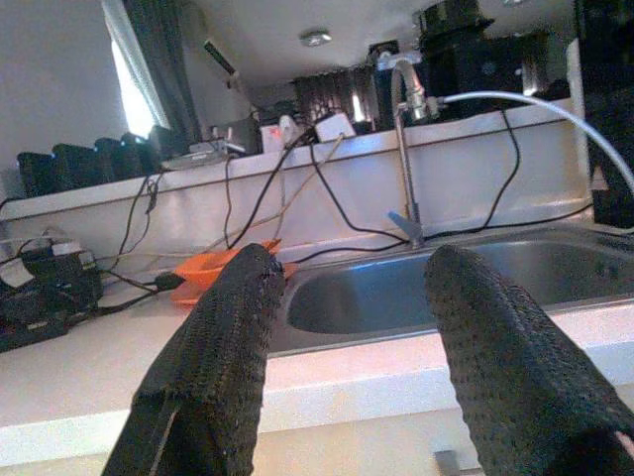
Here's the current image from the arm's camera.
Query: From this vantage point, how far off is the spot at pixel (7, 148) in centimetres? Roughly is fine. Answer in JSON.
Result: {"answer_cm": 96}
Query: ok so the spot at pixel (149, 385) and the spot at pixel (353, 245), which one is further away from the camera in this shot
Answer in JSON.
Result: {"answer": "spot at pixel (353, 245)"}
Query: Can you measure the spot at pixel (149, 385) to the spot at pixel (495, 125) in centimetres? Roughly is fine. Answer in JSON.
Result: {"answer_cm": 84}
